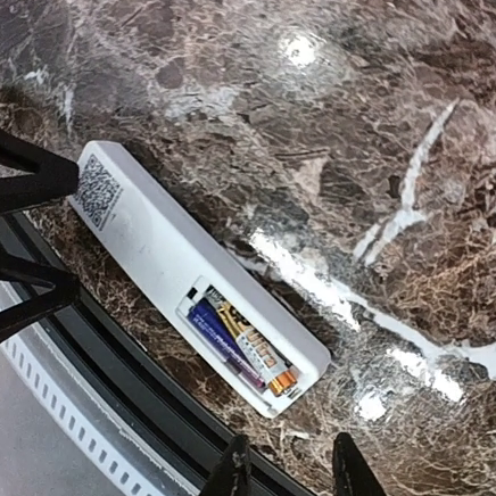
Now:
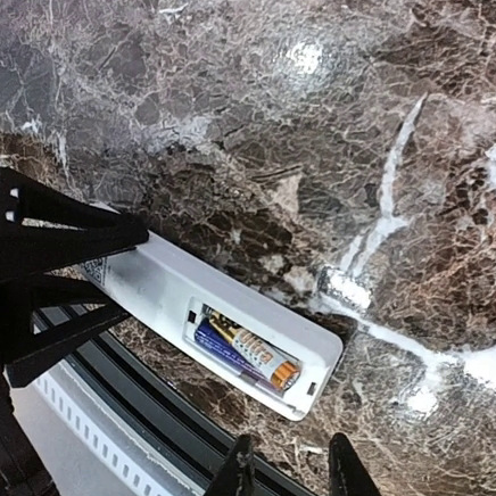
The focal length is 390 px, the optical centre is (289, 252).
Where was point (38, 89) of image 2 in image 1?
[49, 39]
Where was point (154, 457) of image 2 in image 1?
[126, 433]
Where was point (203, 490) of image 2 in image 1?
[176, 472]
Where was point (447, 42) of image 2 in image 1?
[484, 55]
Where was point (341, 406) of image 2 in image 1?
[336, 392]
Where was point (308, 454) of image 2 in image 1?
[294, 439]
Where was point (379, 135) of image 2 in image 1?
[409, 131]
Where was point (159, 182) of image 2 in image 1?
[173, 148]
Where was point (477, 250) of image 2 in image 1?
[487, 251]
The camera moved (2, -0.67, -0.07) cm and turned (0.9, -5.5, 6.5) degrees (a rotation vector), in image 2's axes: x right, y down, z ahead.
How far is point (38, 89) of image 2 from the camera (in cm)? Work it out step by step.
Same point in image 1: (49, 39)
Lens distortion: too large to triangulate
Estimated depth ≈ 21.2 cm
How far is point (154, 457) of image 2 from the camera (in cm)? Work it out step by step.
Same point in image 1: (126, 433)
Lens distortion: too large to triangulate
Estimated depth ≈ 21.6 cm
